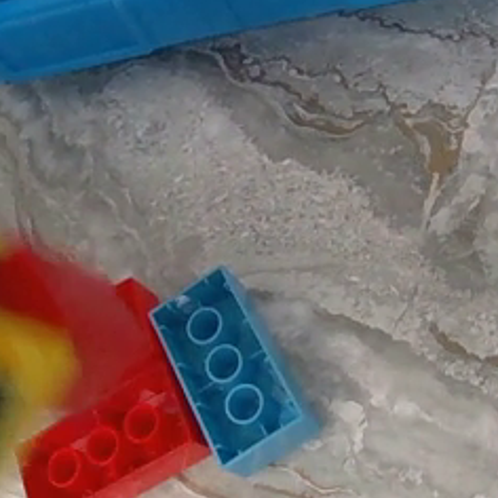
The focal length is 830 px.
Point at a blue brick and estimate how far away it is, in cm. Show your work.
Location: (247, 404)
Endpoints: (186, 290), (278, 459)
Span in pixels = √((278 − 186)² + (459 − 290)²) = 192 px
Physical span ≈ 6.7 cm
Depth = focal length × physical span / span in pixels = 830 × 6.7 / 192 = 29.0 cm
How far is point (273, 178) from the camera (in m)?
0.32
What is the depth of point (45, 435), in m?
0.29
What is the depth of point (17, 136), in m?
0.38
